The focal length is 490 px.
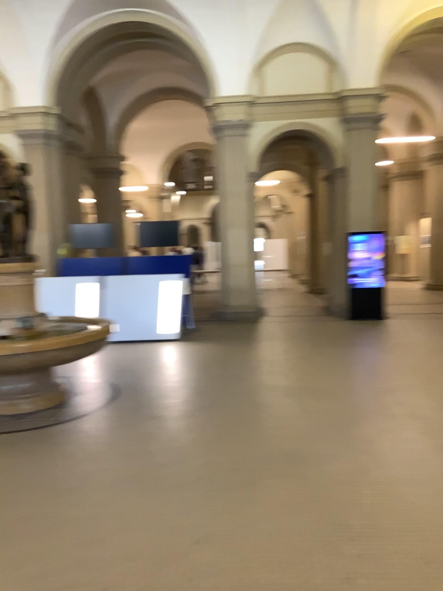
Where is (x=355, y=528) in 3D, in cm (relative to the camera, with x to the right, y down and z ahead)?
(75, 133, 274)

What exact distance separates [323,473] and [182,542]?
1180mm

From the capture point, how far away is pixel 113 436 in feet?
13.7

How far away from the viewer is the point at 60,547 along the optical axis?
8.73 ft

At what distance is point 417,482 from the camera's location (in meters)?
3.26

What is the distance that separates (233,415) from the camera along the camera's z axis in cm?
461

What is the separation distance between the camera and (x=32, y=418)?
15.1 feet

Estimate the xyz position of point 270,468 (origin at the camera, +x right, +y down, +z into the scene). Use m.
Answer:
(0.35, 1.27, 3.50)

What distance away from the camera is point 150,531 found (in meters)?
2.78

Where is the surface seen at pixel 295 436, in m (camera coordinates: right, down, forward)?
(0.62, 1.22, 4.08)

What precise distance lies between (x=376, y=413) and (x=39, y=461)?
2927 mm

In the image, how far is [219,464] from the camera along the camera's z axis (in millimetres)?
3592

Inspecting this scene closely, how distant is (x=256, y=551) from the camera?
2.57 metres

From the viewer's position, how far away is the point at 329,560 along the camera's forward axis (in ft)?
8.11
